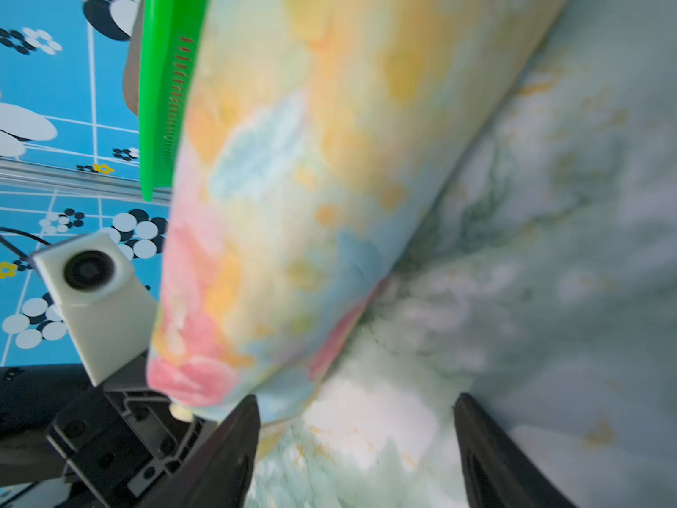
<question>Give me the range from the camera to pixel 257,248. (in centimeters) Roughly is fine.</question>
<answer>About 7 cm.</answer>
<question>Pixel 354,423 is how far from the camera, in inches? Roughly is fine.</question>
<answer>About 6 in.</answer>
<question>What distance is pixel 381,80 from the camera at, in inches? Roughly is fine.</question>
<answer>About 2 in.</answer>
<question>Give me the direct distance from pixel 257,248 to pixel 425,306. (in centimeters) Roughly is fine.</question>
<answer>About 7 cm.</answer>
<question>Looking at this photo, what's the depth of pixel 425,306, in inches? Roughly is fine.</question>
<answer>About 4 in.</answer>
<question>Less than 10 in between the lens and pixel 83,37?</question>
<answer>No.</answer>
